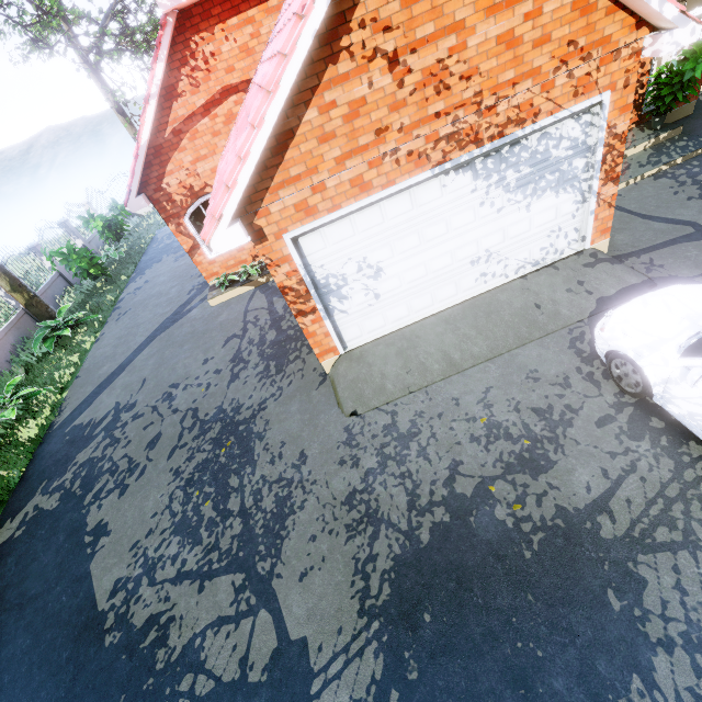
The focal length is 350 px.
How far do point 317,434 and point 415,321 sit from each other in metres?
2.81

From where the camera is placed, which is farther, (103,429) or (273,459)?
(103,429)

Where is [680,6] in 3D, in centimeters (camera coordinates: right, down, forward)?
(409, -428, 436)

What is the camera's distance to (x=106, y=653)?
462cm

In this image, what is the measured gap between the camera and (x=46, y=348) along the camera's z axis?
1187 centimetres

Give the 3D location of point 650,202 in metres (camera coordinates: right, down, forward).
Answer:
(6.49, -3.22, 7.60)

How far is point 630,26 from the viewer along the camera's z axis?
463 cm

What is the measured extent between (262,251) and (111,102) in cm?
2025

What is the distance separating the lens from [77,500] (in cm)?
682

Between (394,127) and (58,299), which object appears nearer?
(394,127)

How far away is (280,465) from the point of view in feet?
19.2

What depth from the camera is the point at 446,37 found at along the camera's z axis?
4238 mm

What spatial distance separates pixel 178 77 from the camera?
8.33m

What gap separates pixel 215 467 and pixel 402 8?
7.07 metres

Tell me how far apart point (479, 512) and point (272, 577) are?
282cm

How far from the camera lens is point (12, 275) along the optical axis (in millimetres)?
11859

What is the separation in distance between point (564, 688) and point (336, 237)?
18.9 ft

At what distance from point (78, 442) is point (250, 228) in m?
7.00

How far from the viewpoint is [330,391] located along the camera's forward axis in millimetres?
6699

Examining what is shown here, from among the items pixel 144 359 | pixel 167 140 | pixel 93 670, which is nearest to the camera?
pixel 93 670

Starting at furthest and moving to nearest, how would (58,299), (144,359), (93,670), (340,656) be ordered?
(58,299) > (144,359) > (93,670) > (340,656)

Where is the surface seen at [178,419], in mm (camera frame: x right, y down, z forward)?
(-3730, 1480, 7578)

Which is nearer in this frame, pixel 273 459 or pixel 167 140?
pixel 273 459
